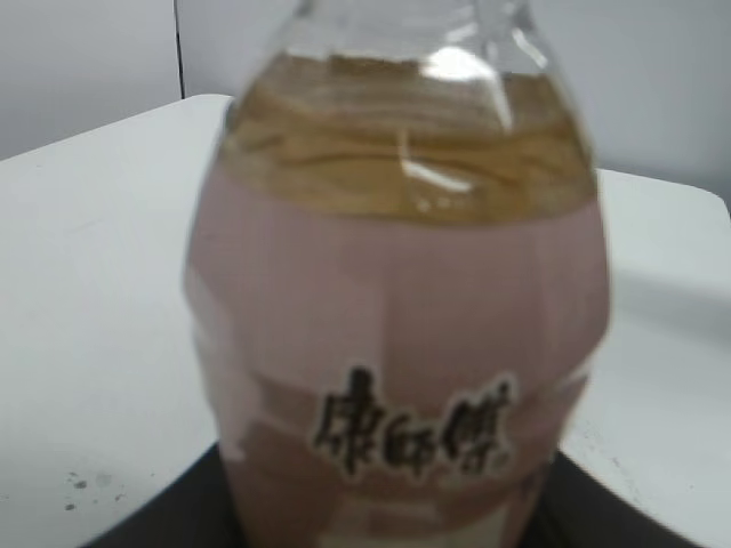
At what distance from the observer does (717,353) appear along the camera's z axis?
0.340 meters

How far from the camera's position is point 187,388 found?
293mm

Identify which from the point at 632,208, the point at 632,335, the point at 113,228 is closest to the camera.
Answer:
the point at 632,335

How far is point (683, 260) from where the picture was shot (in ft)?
1.413

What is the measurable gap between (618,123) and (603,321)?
275 millimetres

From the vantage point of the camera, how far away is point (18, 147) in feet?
1.877

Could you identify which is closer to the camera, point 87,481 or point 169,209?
point 87,481

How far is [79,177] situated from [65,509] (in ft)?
1.090

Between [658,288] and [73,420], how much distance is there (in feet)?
1.214

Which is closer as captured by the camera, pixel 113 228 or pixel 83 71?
pixel 113 228

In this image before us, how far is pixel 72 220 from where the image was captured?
1.391 ft

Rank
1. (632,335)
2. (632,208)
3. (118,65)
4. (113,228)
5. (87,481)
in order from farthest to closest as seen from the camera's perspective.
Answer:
(118,65) > (632,208) > (113,228) > (632,335) > (87,481)

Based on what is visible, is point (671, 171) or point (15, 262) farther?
point (671, 171)

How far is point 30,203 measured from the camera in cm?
44.1

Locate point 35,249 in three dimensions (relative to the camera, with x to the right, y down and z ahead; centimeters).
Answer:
(-22.5, -0.4, 38.8)

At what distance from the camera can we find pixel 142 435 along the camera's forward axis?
0.264 m

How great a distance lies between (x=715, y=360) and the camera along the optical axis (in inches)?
13.17

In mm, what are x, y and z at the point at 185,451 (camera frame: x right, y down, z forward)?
(-83, 90, 260)

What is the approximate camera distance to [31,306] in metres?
0.336

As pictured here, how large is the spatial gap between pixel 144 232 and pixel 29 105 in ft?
0.862

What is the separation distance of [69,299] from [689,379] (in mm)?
365

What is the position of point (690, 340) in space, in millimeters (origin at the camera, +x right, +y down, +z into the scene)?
(200, 53, 349)

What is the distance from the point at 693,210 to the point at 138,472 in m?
0.492
